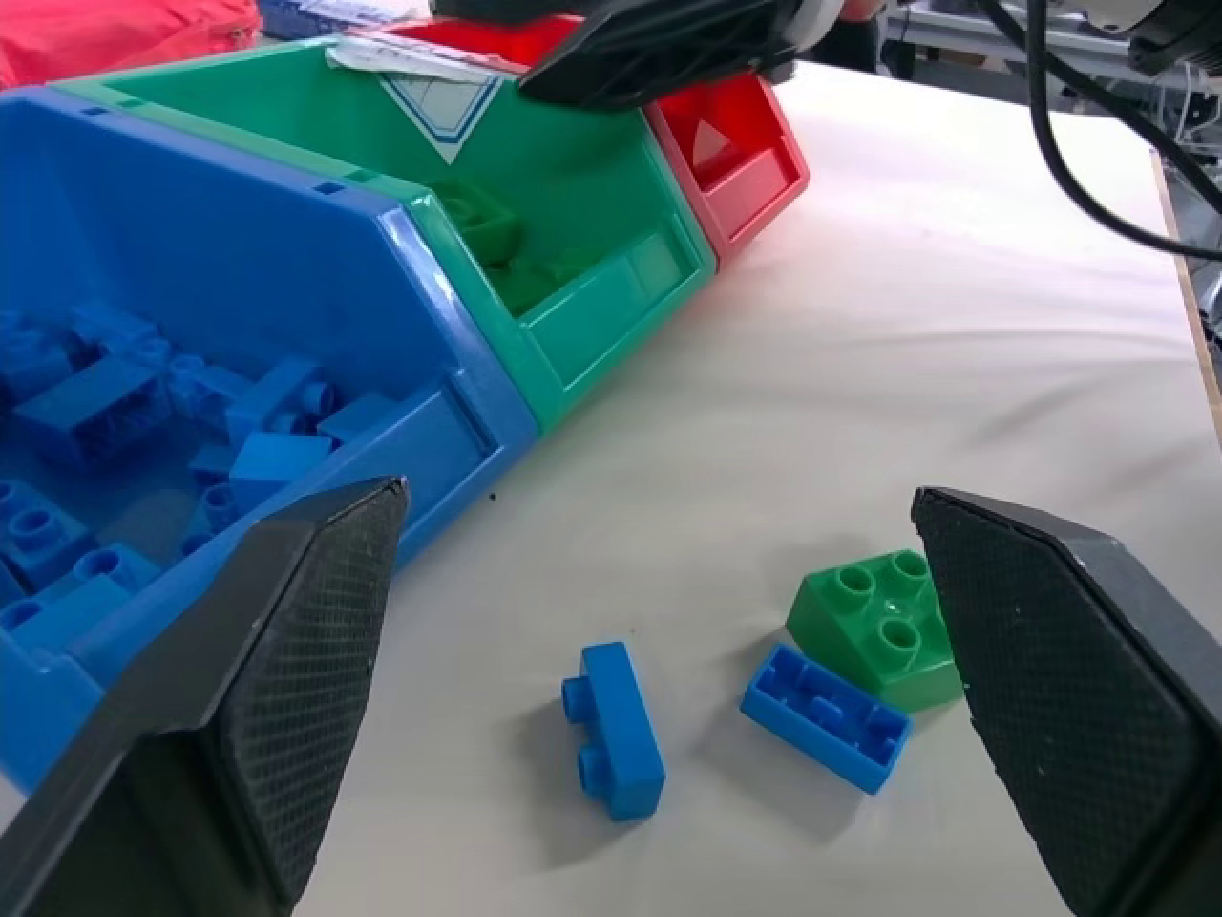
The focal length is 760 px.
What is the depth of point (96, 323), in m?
0.225
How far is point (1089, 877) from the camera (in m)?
0.066
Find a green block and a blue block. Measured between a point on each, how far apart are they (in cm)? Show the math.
Green block: at (867, 616), depth ~ 17.6 cm
Blue block: at (795, 698), depth ~ 16.6 cm
Offset in the image plane ~ 2.5 cm
Depth offset = 17.6 - 16.6 = 1.0 cm
Distance = sqrt(offset in the image plane**2 + depth offset**2) = sqrt(2.5**2 + 1.0**2) = 2.7 cm
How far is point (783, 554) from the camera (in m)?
0.208
